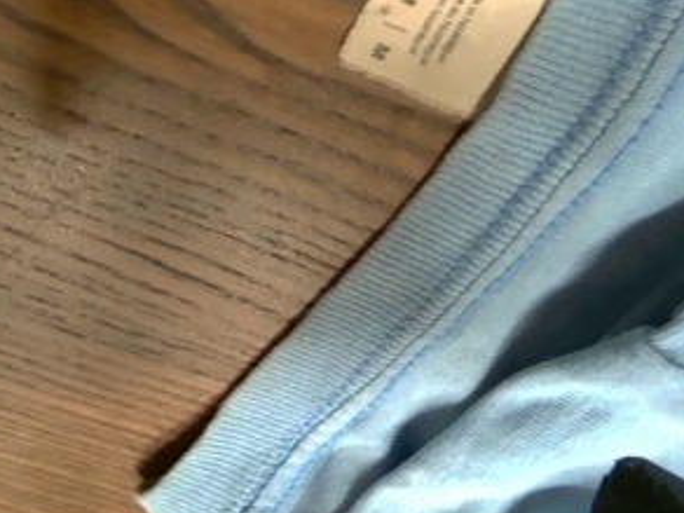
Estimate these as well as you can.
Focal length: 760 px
Give me the range from the camera to the spot at pixel x=310, y=214.
The scene depth at the spot at pixel x=310, y=214 is 129mm.
The spot at pixel x=577, y=357 — depth?
From where the picture was taken, the spot at pixel x=577, y=357 is about 149mm away.
Checking: how far is the spot at pixel x=130, y=329 from my camera right now?
In camera coordinates, the spot at pixel x=130, y=329 has a depth of 141mm.
is the spot at pixel x=296, y=181 more distant from the lens than the spot at pixel x=59, y=364
nope
How far away from the viewer does the spot at pixel x=443, y=22 sit?
In this image, the depth of the spot at pixel x=443, y=22 is roughly 111mm.
Estimate depth: the spot at pixel x=628, y=158.
From the viewpoint of this photo, the spot at pixel x=628, y=158 is 127mm away.
Length of the straight line joining the spot at pixel x=310, y=214 and the spot at pixel x=443, y=22?
Going straight from the spot at pixel x=310, y=214 to the spot at pixel x=443, y=22 covers 38mm.
Can you estimate how far the spot at pixel x=628, y=158 is from the spot at pixel x=59, y=364?
Straight-line distance, the spot at pixel x=59, y=364 to the spot at pixel x=628, y=158: 109mm.
